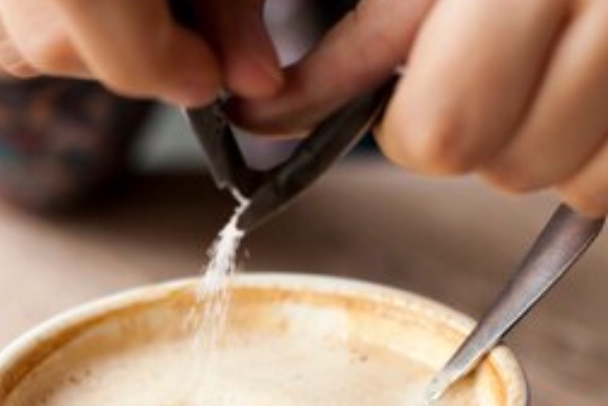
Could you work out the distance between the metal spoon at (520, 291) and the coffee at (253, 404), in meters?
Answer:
I'd say 0.062 meters.
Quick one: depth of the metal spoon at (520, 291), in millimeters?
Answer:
Around 490 millimeters.
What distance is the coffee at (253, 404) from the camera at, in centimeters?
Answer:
The camera is 51.6 centimeters from the coffee at (253, 404).
